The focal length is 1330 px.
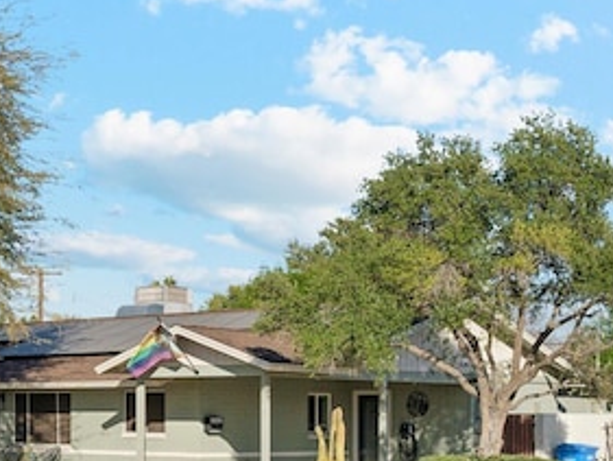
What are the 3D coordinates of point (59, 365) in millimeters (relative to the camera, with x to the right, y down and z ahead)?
(-5909, 3253, 31652)

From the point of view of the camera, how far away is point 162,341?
27481 millimetres

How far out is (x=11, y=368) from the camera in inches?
1275

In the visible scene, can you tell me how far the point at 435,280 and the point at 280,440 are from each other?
852 cm

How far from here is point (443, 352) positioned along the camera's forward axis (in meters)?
29.7

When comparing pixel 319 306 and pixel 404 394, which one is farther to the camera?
pixel 404 394

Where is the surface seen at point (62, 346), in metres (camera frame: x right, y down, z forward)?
(-6.36, 3.02, 34.37)

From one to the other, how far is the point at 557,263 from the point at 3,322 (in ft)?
37.4

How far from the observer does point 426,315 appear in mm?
24626

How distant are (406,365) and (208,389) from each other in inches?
183

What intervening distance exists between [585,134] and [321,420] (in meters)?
11.0

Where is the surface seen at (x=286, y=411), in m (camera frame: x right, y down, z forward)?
(-0.46, 4.18, 30.84)

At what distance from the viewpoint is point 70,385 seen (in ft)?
97.6

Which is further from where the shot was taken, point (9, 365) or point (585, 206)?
point (9, 365)

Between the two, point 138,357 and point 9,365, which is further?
point 9,365

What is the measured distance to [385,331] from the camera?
77.8 ft

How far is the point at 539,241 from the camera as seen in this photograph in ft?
75.2

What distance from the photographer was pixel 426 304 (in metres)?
24.0

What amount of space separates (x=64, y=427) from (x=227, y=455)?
177 inches

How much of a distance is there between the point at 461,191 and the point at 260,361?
5321 millimetres

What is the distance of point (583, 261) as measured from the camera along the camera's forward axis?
23.3 meters
